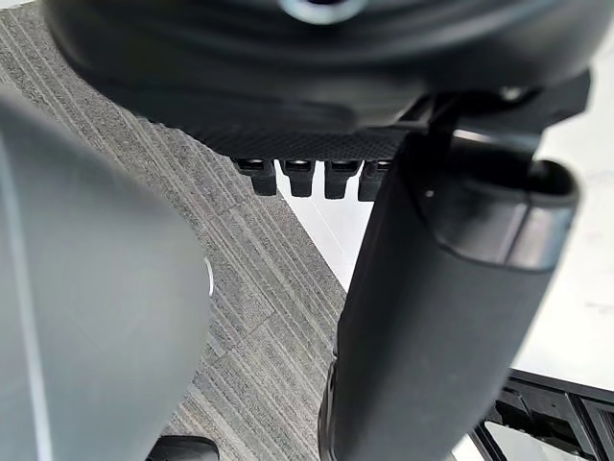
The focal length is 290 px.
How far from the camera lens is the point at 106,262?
78mm

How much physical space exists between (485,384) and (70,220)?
0.329 feet

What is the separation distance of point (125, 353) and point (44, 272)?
31 mm

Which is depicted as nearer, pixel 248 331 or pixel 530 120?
pixel 530 120

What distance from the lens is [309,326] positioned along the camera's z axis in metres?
0.591

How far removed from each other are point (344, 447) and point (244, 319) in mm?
507

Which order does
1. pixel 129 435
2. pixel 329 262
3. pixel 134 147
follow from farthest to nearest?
1. pixel 329 262
2. pixel 134 147
3. pixel 129 435

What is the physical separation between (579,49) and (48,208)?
109mm

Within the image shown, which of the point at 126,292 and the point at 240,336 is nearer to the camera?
the point at 126,292

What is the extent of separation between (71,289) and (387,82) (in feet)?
0.271

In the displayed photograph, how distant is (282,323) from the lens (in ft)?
1.864

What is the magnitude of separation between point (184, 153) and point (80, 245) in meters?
0.520

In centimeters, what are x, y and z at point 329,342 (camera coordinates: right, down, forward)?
(1.7, 20.6, 60.8)

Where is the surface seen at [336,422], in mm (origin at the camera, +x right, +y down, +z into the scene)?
(3, 40, 66)

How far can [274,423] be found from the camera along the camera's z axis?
54.4cm

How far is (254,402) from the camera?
53.2 centimetres

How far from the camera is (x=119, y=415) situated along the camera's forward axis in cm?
8.1

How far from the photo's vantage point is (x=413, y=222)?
44 millimetres

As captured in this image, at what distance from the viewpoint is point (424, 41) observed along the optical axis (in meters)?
0.039

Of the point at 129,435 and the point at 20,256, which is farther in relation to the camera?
the point at 129,435

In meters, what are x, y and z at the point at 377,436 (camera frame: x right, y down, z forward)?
(0.012, 0.039, 0.059)

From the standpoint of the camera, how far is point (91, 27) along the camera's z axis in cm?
4.0

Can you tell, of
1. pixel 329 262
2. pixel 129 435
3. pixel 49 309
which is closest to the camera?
pixel 49 309
